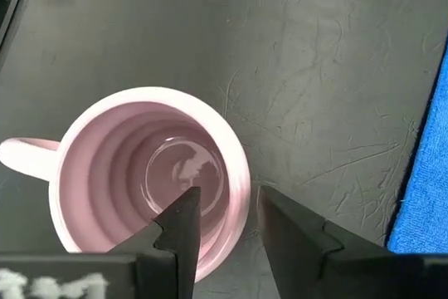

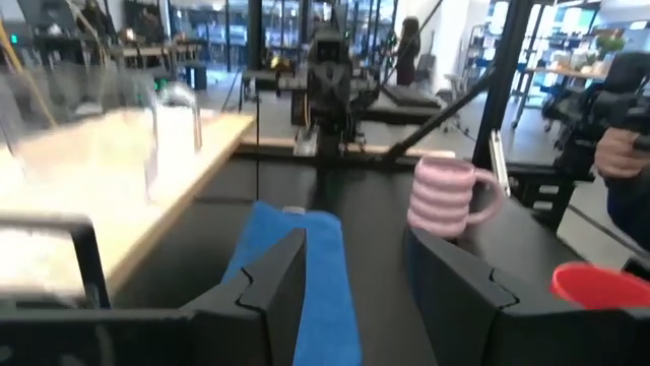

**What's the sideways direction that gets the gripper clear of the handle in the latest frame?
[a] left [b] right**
a

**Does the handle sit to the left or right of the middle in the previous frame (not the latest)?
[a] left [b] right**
a

